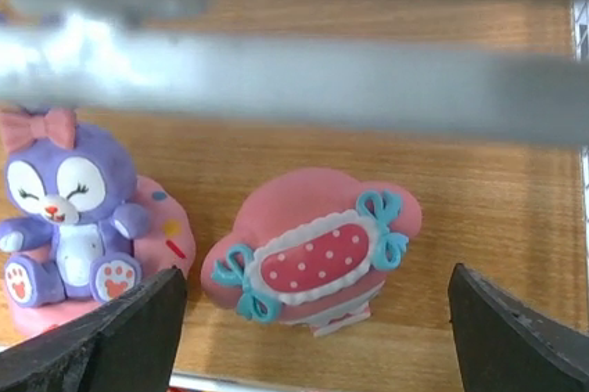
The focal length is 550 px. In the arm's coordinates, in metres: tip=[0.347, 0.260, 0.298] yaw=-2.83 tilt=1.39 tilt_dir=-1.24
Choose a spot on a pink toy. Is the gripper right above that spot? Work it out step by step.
Pink toy: pixel (313, 244)
Going straight down, the gripper lands at: (317, 280)
Error right in the image ≈ 0.003 m
Error up in the image ≈ -0.003 m
Image right, in the arm's axes = (cos(yaw), sin(yaw)) = (cos(-2.83), sin(-2.83)) = (-0.952, -0.307)
Image up, in the arm's axes = (-sin(yaw), cos(yaw)) = (0.307, -0.952)
Move = error right · image right + error up · image up = 0.003 · (-0.952, -0.307) + (-0.003) · (0.307, -0.952) = (-0.004, 0.002) m
New position = tip + move = (0.347, 0.260) + (-0.004, 0.002) = (0.343, 0.262) m
Length of the move = √((-0.004)² + 0.002²) = 0.004 m
Lined up (within 0.02 m)? 0.004 < 0.02, so yes
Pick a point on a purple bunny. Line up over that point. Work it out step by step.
Purple bunny: pixel (71, 175)
Going straight down, the gripper lands at: (317, 280)
Error right in the image ≈ -0.067 m
Error up in the image ≈ 0.026 m
Image right, in the arm's axes = (cos(yaw), sin(yaw)) = (cos(-2.83), sin(-2.83)) = (-0.952, -0.307)
Image up, in the arm's axes = (-sin(yaw), cos(yaw)) = (0.307, -0.952)
Move = error right · image right + error up · image up = -0.067 · (-0.952, -0.307) + 0.026 · (0.307, -0.952) = (0.072, -0.004) m
New position = tip + move = (0.347, 0.260) + (0.072, -0.004) = (0.419, 0.256) m
Length of the move = √(0.072² + (-0.004)²) = 0.072 m
Already lined up (within 0.02 m)? 0.072 ≥ 0.02, so no
